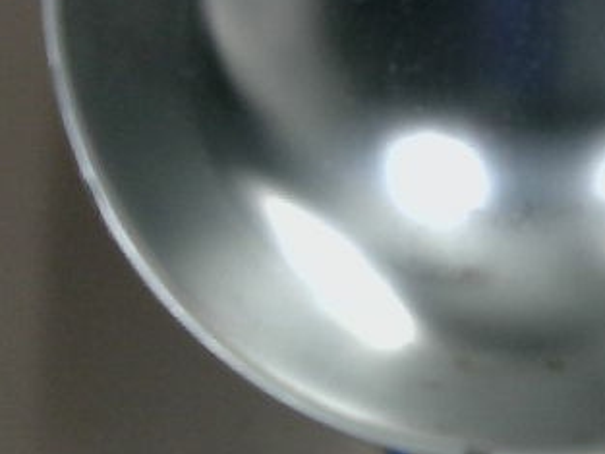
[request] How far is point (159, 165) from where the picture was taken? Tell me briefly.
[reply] Point (159, 165) is at a depth of 11.9 cm.
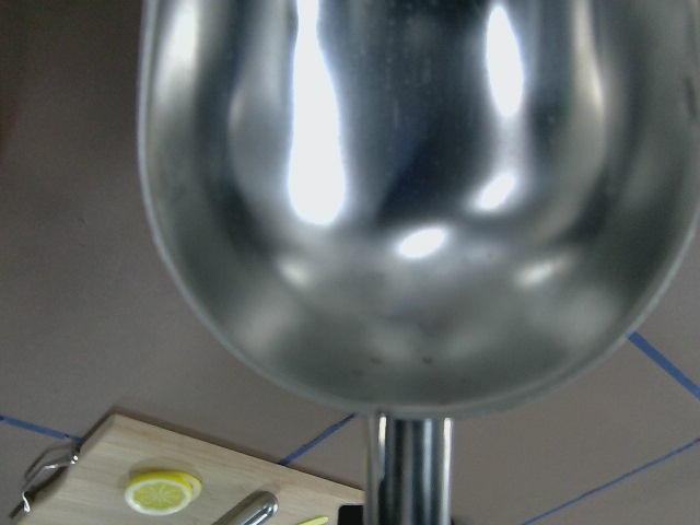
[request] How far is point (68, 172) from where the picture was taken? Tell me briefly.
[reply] Point (68, 172) is at a depth of 28.4 cm.
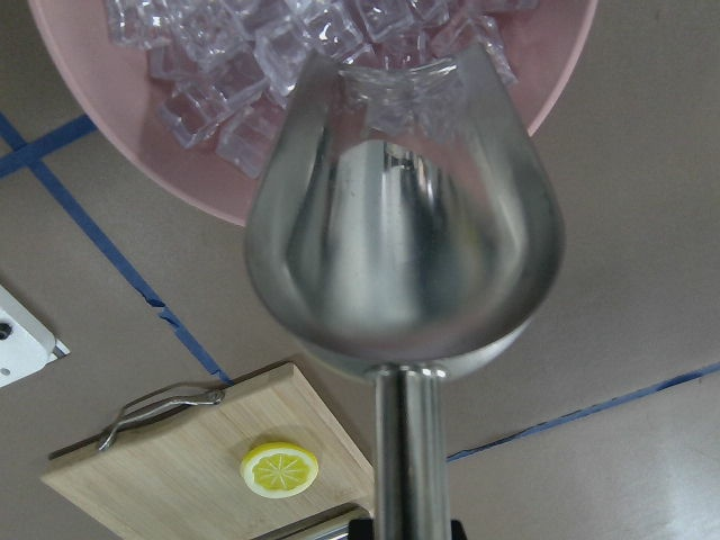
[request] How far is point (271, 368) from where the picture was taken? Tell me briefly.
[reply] Point (271, 368) is at a depth of 41.2 cm.
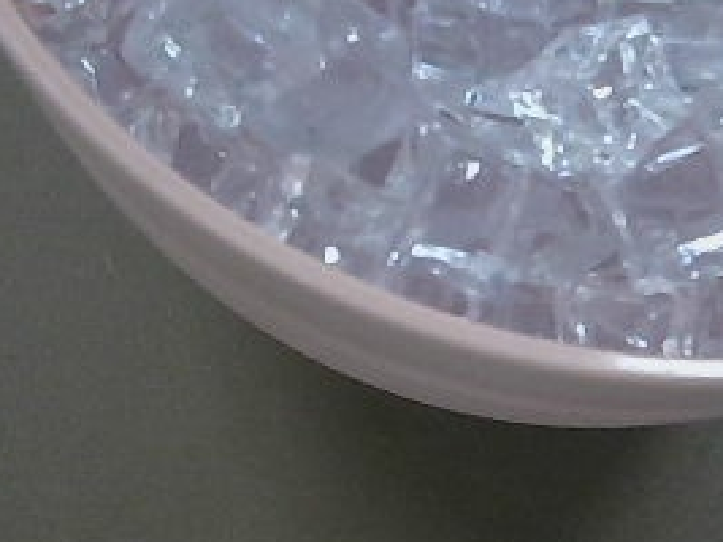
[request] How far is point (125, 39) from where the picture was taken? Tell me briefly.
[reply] Point (125, 39) is at a depth of 19.3 cm.
